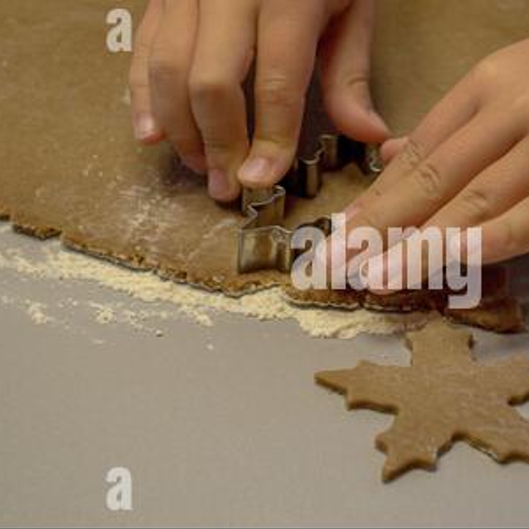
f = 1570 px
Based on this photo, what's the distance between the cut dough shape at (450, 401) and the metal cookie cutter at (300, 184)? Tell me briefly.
Estimated: 4.7 inches.
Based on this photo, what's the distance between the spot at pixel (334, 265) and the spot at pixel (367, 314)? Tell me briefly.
Estimated: 0.9 inches.
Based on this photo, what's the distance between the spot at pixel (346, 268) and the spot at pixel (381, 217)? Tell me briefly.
Estimated: 0.8 inches.
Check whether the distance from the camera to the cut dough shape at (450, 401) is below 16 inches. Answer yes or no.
No
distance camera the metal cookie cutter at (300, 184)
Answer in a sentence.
It's 22.6 inches away.
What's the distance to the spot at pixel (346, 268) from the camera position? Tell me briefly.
20.7 inches.
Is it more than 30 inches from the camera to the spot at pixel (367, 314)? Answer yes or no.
No
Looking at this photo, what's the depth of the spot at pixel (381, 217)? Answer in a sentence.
I'd say 20.7 inches.
